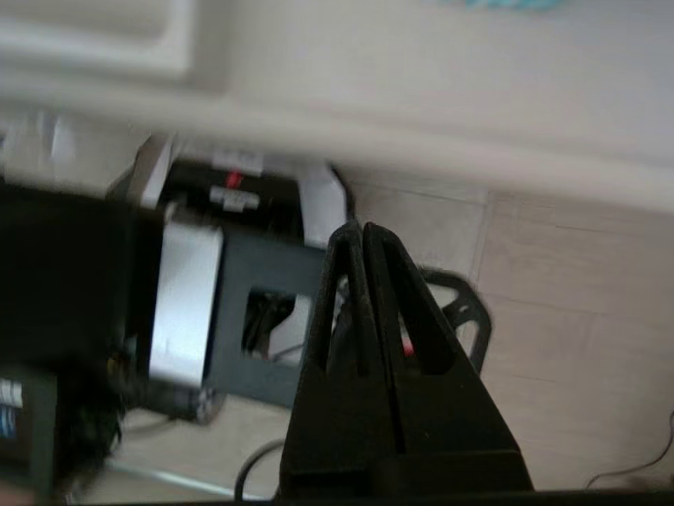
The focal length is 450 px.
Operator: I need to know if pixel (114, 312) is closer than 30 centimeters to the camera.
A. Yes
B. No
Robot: B.
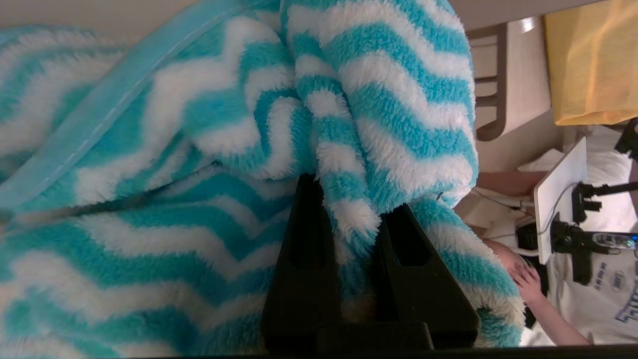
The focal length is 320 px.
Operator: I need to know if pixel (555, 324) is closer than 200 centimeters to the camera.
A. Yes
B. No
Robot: A.
